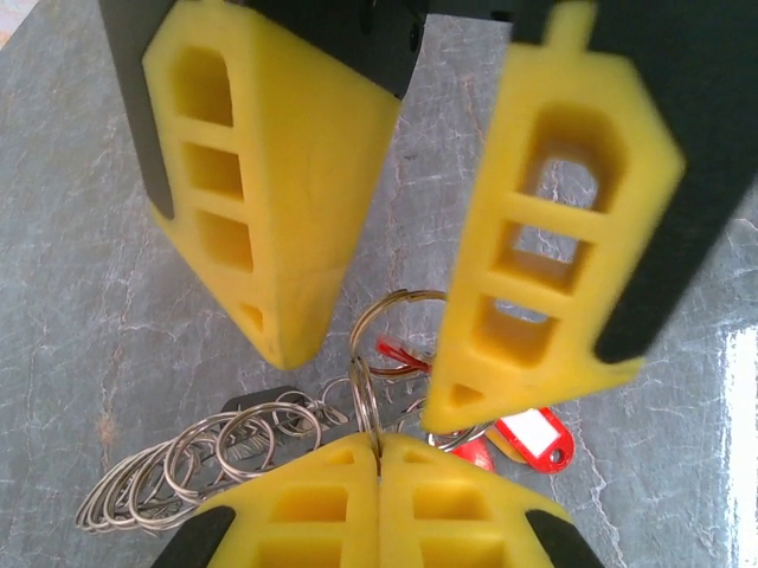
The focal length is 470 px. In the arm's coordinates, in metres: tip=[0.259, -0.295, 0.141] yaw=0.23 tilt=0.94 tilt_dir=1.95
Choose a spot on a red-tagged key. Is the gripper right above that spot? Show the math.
Red-tagged key: pixel (535, 432)
Going straight down, the gripper lands at: (444, 493)
Offset right in the image ~ 0.042 m
Offset up in the image ~ 0.022 m
Image right, in the arm's axes = (cos(yaw), sin(yaw)) = (cos(0.23), sin(0.23)) = (0.974, 0.228)
Image up, in the arm's axes = (-sin(yaw), cos(yaw)) = (-0.228, 0.974)
Move = offset right * image right + offset up * image up = 0.042 * (0.974, 0.228) + 0.022 * (-0.228, 0.974) = (0.036, 0.031) m
Goal = tip + move = (0.259, -0.295) + (0.036, 0.031) = (0.295, -0.264) m
Length of the move = sqrt(0.036**2 + 0.031**2) = 0.048 m
Lined up (within 0.02 m)? 0.048 >= 0.02, so no
